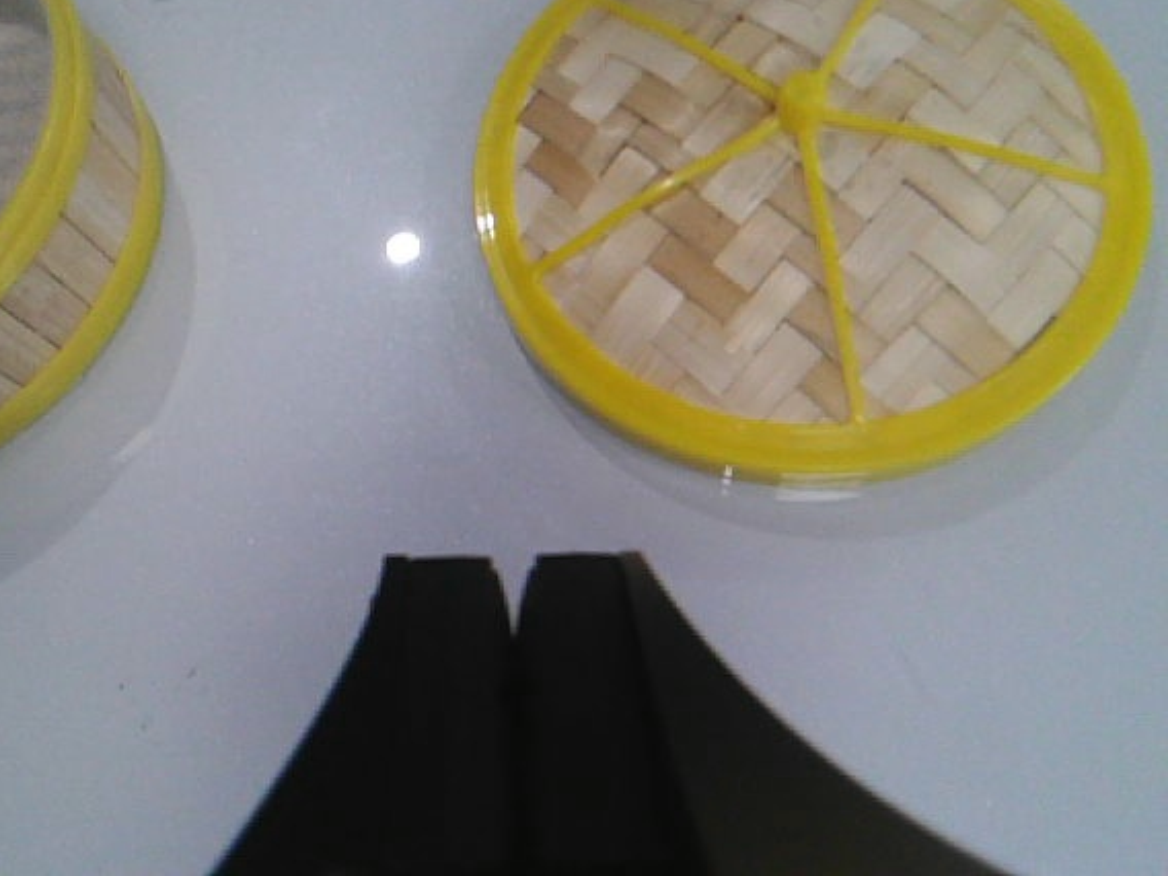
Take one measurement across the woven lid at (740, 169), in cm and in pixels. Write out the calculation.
Actual size ≈ 21.8 cm
Opposite edges: (498, 89), (1124, 298)
Size in the image = √((1124 - 498)² + (298 - 89)²) = 660 px
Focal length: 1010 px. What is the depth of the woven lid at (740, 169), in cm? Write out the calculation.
Depth = focal length · actual size / size in the image = 1010 · 21.8 / 660 = 33.4 cm
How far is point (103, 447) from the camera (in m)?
0.362
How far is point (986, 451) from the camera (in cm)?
32.1
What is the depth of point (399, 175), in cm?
39.1
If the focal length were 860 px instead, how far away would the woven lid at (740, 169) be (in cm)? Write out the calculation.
Depth = focal length · actual size / size in the image = 860 · 21.8 / 660 = 28.4 cm
